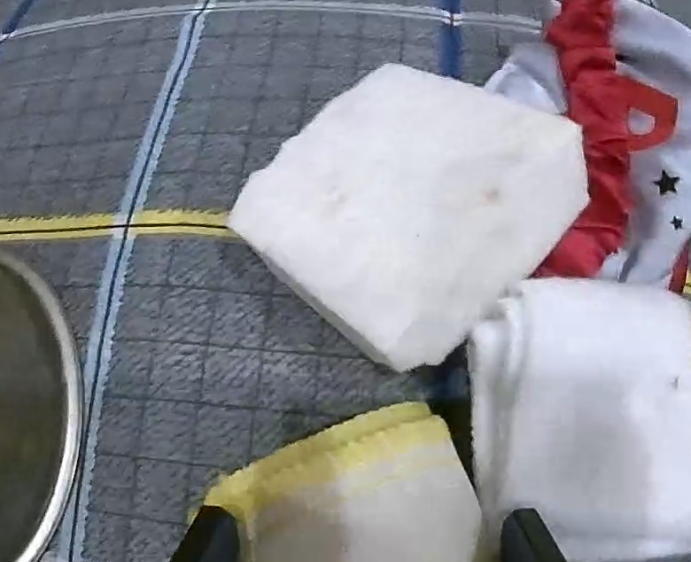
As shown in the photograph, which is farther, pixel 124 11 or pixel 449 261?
pixel 124 11

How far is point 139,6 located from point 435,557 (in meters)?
0.237

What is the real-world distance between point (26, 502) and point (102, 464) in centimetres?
2.6

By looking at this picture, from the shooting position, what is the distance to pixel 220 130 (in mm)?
179

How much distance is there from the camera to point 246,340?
15.0cm

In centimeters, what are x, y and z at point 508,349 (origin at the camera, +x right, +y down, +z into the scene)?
(3.4, 1.4, 11.0)

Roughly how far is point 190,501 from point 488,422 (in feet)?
0.265

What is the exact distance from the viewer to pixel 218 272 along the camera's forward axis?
0.158m

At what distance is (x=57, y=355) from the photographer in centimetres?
14.8

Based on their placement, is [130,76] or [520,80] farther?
[130,76]

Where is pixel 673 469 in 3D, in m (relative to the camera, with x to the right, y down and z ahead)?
(0.076, 0.041, 0.103)

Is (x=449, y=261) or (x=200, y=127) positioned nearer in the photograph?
(x=449, y=261)

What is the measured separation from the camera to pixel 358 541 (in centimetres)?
10.6

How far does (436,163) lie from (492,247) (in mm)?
24

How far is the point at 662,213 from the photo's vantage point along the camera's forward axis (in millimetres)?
139

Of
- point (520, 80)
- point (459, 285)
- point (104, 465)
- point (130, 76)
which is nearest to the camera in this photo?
point (459, 285)

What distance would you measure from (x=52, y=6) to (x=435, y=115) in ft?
0.678

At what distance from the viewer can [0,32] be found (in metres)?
0.209

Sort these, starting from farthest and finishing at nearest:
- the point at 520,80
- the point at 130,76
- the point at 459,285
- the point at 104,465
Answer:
the point at 130,76 → the point at 520,80 → the point at 104,465 → the point at 459,285

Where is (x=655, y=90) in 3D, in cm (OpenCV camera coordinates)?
(9.6, -6.4, 14.6)

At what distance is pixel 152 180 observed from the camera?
17.2 centimetres

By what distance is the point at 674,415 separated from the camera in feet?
0.350

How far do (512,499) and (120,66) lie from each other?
0.203 m
